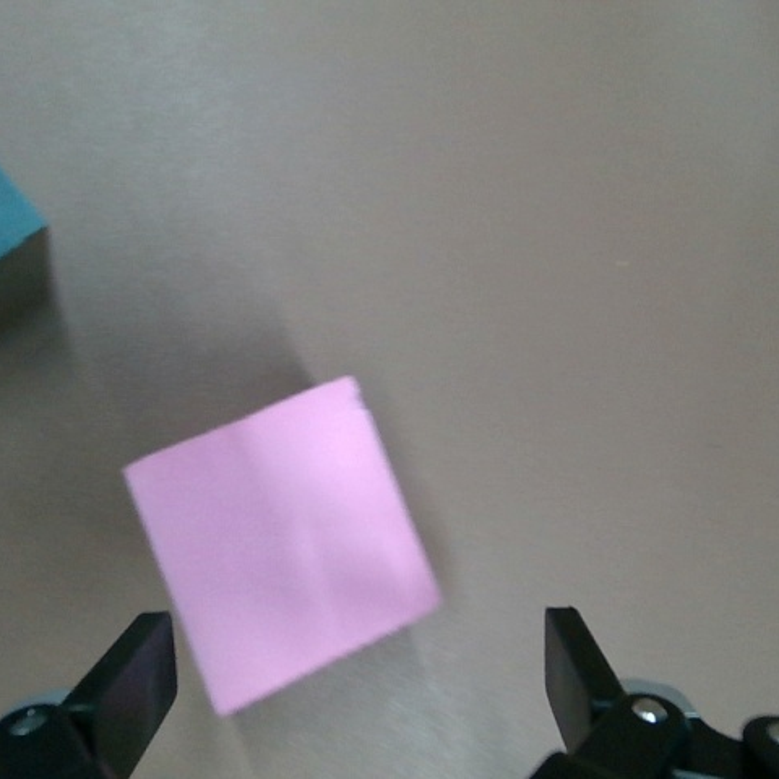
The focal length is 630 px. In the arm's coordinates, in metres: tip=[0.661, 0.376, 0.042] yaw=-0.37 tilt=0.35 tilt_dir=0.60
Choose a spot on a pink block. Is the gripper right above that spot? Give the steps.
Pink block: pixel (289, 552)
Going straight down, the gripper lands at: (361, 620)
Error right in the picture ≈ -0.019 m
Error up in the picture ≈ 0.019 m
Picture right, in the arm's axes = (cos(yaw), sin(yaw)) = (cos(-0.37), sin(-0.37)) = (0.932, -0.362)
Picture up, in the arm's axes = (-sin(yaw), cos(yaw)) = (0.362, 0.932)
Move = error right · picture right + error up · picture up = -0.019 · (0.932, -0.362) + 0.019 · (0.362, 0.932) = (-0.011, 0.025) m
New position = tip + move = (0.661, 0.376) + (-0.011, 0.025) = (0.650, 0.401) m
Distance to move = √((-0.011)² + 0.025²) = 0.027 m
Lined up (within 0.02 m)? 0.027 ≥ 0.02, so no
